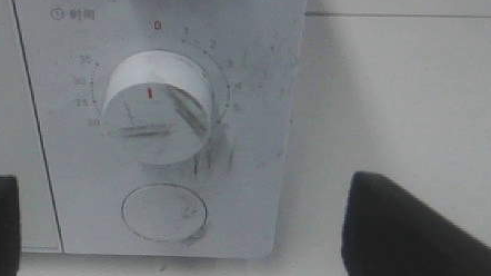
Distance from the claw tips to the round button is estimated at 11.6 cm.
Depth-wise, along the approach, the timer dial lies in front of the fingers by 6.1 cm.
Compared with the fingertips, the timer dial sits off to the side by 0.7 cm to the left.
